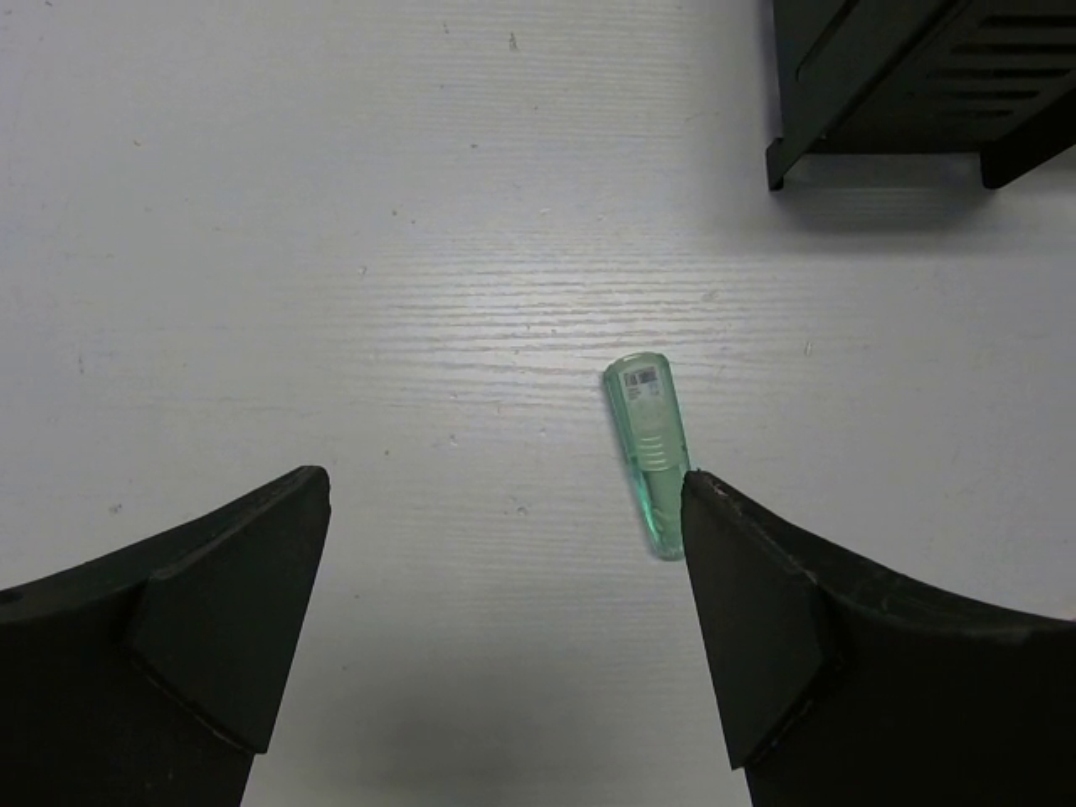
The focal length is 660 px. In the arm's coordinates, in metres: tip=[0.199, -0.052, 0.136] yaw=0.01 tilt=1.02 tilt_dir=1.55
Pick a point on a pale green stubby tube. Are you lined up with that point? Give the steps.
Pale green stubby tube: at (641, 387)
Where the gripper would land if it went straight down: (496, 490)
Offset right in the picture ≈ 0.057 m
Offset up in the picture ≈ 0.042 m
Picture right, in the arm's axes = (cos(yaw), sin(yaw)) = (cos(0.01), sin(0.01)) = (1.000, 0.010)
Picture up, in the arm's axes = (-sin(yaw), cos(yaw)) = (-0.010, 1.000)
Move = offset right · picture right + offset up · picture up = 0.057 · (1.000, 0.010) + 0.042 · (-0.010, 1.000) = (0.057, 0.043) m
Goal = tip + move = (0.199, -0.052) + (0.057, 0.043) = (0.256, -0.009) m
Distance to move = √(0.057² + 0.043²) = 0.071 m
Lined up (within 0.02 m)? 0.071 ≥ 0.02, so no
